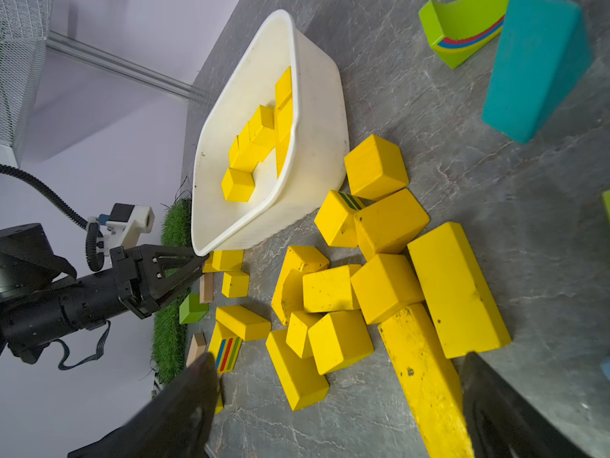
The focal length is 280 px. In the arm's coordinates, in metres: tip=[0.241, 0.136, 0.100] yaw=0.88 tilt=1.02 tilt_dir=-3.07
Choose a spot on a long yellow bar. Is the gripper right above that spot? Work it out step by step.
Long yellow bar: at (422, 370)
Going straight down, the gripper lands at: (447, 339)
Gap right in the image: about -0.017 m
Gap up in the image: about -0.018 m
Image right, in the arm's axes = (cos(yaw), sin(yaw)) = (cos(0.88), sin(0.88)) = (0.637, 0.771)
Image up, in the arm's axes = (-sin(yaw), cos(yaw)) = (-0.771, 0.637)
Move = gap right * image right + gap up * image up = -0.017 * (0.637, 0.771) + (-0.018) * (-0.771, 0.637) = (0.003, -0.025) m
Goal = tip + move = (0.241, 0.136) + (0.003, -0.025) = (0.244, 0.111) m
Distance to move = sqrt(0.003^2 + (-0.025)^2) = 0.025 m
Lined up (within 0.02 m)? 0.025 >= 0.02, so no
